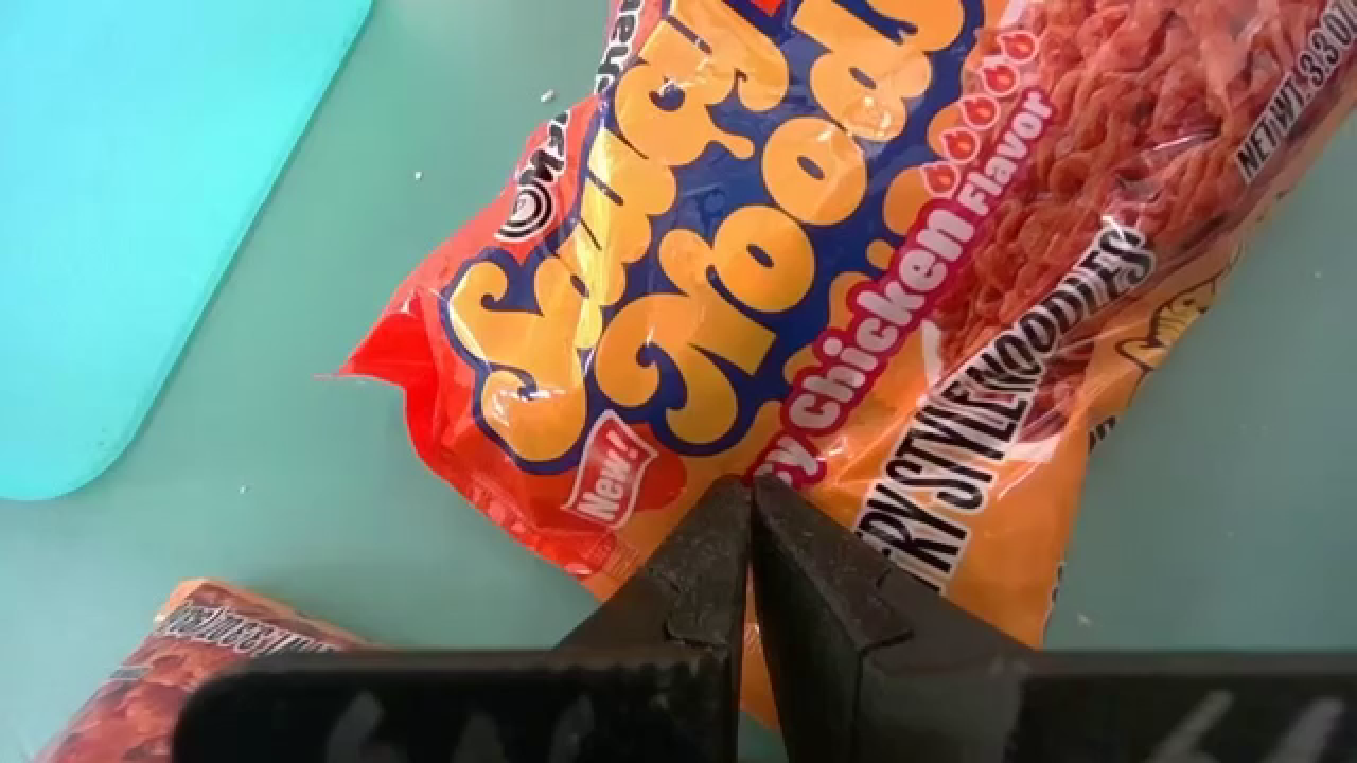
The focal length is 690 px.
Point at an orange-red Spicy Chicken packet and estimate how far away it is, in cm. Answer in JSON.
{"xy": [836, 268], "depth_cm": 9.0}
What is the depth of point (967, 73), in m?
0.086
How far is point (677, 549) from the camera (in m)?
0.079
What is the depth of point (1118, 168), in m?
0.087
